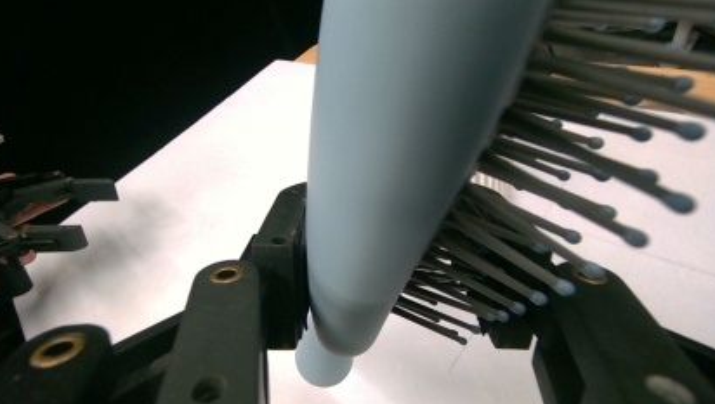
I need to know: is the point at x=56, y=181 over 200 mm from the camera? yes
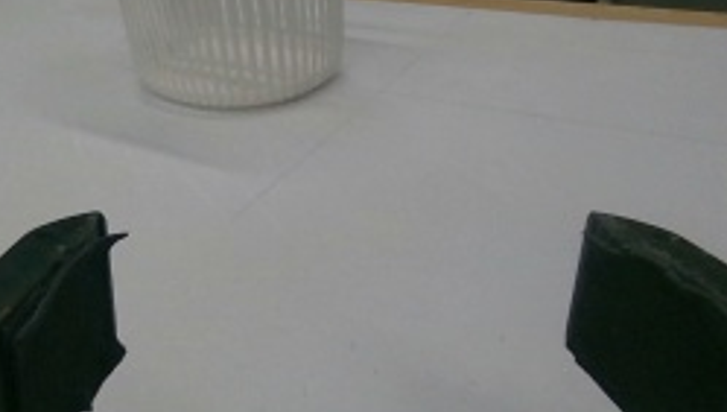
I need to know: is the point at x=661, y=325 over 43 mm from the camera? yes
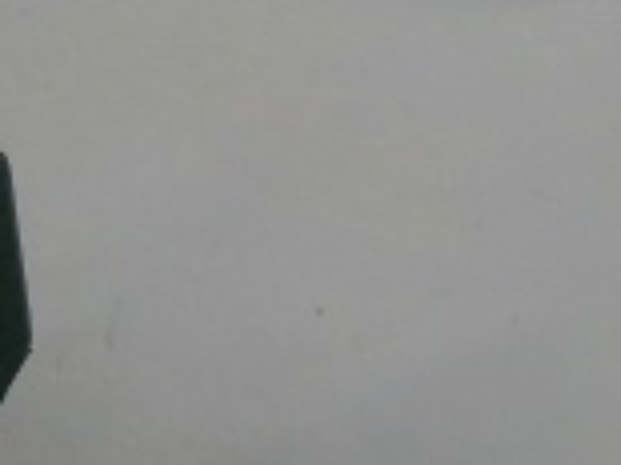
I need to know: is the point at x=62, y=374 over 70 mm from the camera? yes
